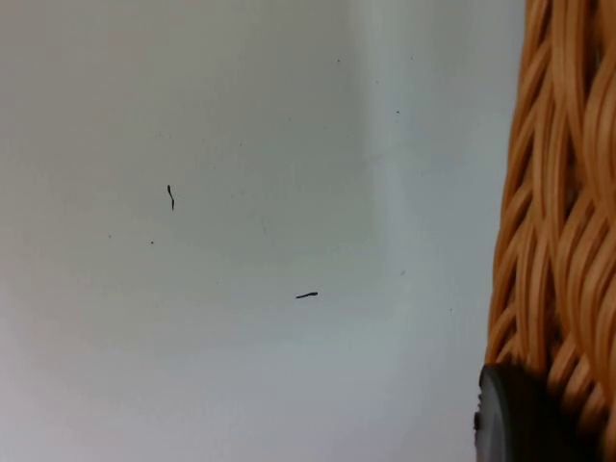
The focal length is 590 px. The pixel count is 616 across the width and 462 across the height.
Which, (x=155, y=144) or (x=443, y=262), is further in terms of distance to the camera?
(x=443, y=262)

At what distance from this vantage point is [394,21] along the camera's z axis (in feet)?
1.19

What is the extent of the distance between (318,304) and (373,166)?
0.09 m

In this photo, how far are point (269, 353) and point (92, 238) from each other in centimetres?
12.3

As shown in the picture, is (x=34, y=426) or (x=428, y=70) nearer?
(x=34, y=426)

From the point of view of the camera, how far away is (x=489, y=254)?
0.41 metres

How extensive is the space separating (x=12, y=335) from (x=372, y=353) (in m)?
0.21

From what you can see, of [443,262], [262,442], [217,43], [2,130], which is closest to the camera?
[2,130]

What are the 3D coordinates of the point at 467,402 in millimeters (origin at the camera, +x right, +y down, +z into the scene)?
(109, 113, 416)

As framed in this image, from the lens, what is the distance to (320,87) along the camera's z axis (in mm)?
350

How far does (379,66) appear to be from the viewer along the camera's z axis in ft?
1.19

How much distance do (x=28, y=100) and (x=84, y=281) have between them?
0.10m

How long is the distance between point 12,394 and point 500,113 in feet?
1.11

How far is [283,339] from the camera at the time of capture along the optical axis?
36.1 cm

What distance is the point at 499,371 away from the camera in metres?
0.14

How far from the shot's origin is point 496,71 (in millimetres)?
393

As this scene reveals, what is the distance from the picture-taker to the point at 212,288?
0.34 metres

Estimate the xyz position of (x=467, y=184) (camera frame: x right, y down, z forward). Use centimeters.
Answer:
(10.4, -3.8, 39.5)

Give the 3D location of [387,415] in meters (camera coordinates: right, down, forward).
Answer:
(0.050, 0.116, 0.394)

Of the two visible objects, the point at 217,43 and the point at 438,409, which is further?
the point at 438,409

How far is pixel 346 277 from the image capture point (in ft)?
1.22

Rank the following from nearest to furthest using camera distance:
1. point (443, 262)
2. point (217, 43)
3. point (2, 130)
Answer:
point (2, 130) < point (217, 43) < point (443, 262)

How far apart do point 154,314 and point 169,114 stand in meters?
0.11
